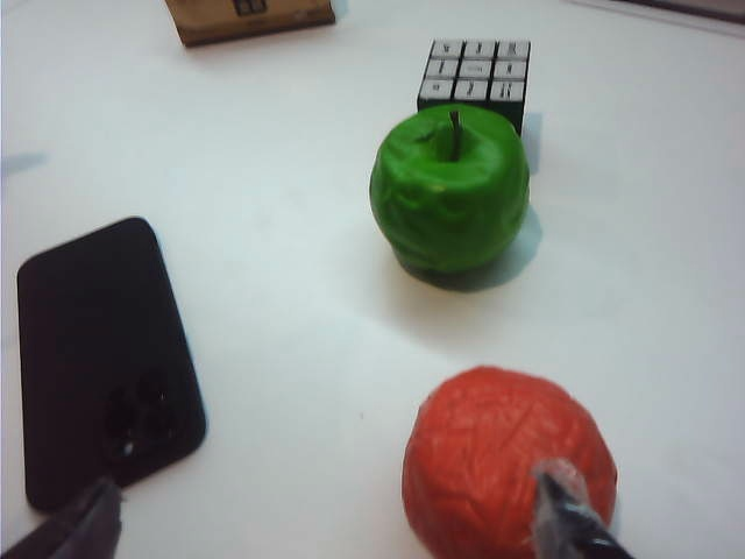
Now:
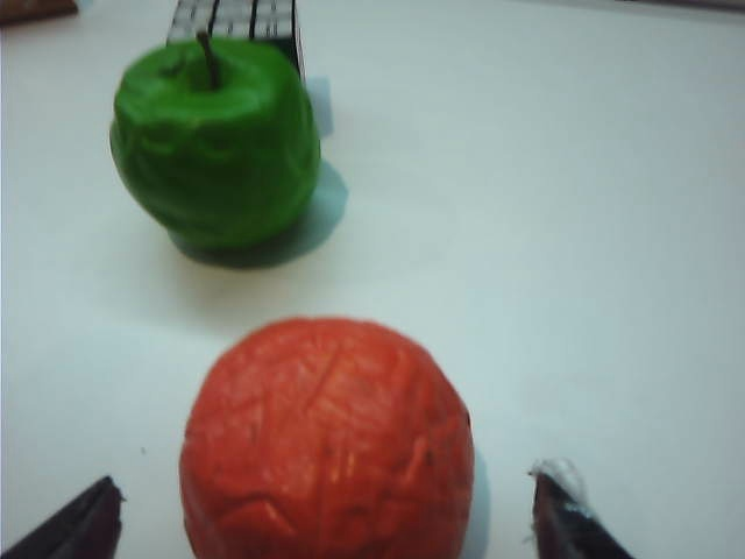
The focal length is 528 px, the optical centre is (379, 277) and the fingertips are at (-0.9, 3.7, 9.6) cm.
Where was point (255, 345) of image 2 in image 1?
[467, 386]
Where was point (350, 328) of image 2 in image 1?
[539, 393]
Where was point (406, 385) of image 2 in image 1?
[575, 448]
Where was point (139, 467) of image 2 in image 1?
[358, 426]
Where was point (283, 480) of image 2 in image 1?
[480, 491]
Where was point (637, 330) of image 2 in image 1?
out of view
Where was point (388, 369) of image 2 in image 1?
[563, 433]
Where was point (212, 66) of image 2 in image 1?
[456, 138]
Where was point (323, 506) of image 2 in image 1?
[503, 516]
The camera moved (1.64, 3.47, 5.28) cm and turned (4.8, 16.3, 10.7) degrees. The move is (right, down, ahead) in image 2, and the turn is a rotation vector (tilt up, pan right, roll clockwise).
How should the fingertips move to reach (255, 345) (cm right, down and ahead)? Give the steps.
In image 1: (467, 386)
Lens distortion: small
With the camera's turn undone = (467, 386) rotated by (-4.8, -16.3, -10.7) degrees = (340, 427)
Disparity in x = 340 - 255 = 85 px
Pixels from centre = 340 - 379 = -39 px
Depth = (focal length × move right - pixels from centre × move ahead) / disparity = (528 × 1.64 - (-39) × 5.28) / 85 = (865.92 - (-205.92)) / 85 = 1071.84 / 85 = 12.6 cm
Right of the camera = (x - centre x) × depth / focal length = (255 - 379) × 12.6 / 528 = -3.0 cm
Down from the camera = (y - centre y) × depth / focal length = (345 - 277) × 12.6 / 528 = 1.6 cm
Offset = (right, down, depth) - fingertips = (-3.0, 1.6, 12.6) - (-0.9, 3.7, 9.6) = (-2.1, -2.1, 3.0) cm
Would closing now pinch that exact spot? no
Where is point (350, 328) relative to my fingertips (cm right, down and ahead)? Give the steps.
In image 1: (539, 393)
Lens distortion: small
With the camera's turn undone = (539, 393) rotated by (-4.8, -16.3, -10.7) degrees = (408, 416)
Disparity in y = 416 - 328 = 88 px
Pixels from centre = 416 - 277 = 139 px
Depth = (focal length × move down - pixels from centre × move ahead) / disparity = (528 × 3.47 - 139 × 5.28) / 88 = (1832.16 - 733.92) / 88 = 1098.24 / 88 = 12.5 cm
Right of the camera = (x - centre x) × depth / focal length = (350 - 379) × 12.5 / 528 = -0.7 cm
Down from the camera = (y - centre y) × depth / focal length = (328 - 277) × 12.5 / 528 = 1.2 cm
Offset = (right, down, depth) - fingertips = (-0.7, 1.2, 12.5) - (-0.9, 3.7, 9.6) = (0.2, -2.5, 2.9) cm
Would closing now pinch that exact spot? no
